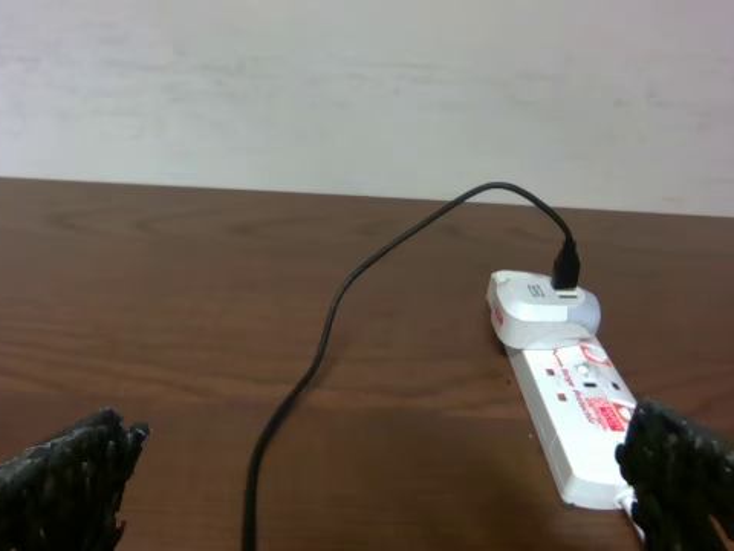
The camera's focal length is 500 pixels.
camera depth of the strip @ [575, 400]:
30.7 cm
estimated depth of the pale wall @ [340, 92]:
56.3 cm
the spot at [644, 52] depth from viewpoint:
53.3 cm
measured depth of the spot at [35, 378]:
33.5 cm
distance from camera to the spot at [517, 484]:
28.3 cm
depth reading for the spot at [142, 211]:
56.1 cm
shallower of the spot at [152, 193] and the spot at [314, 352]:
The spot at [314, 352]
